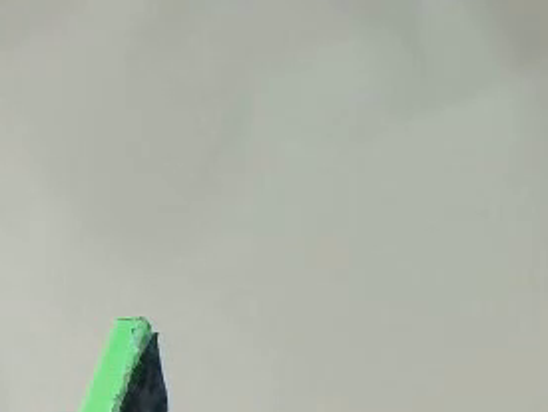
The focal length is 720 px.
**Question:** From this vantage point, how far off is the point at [523, 211] (cm)? Tell me briefly.
**Answer:** Looks like 38.3 cm.

**Question:** Tell which is farther away: the point at [16, 38] or the point at [250, 343]. Tell me briefly.
**Answer:** The point at [16, 38] is deeper.

**Question:** The bare tan table at [433, 60] closer than 50 cm to the lens?
**Answer:** yes

**Question:** In this picture, how far from the camera is the point at [34, 311] (cm)? Tell me briefly.
**Answer:** Maybe 44.8 cm.

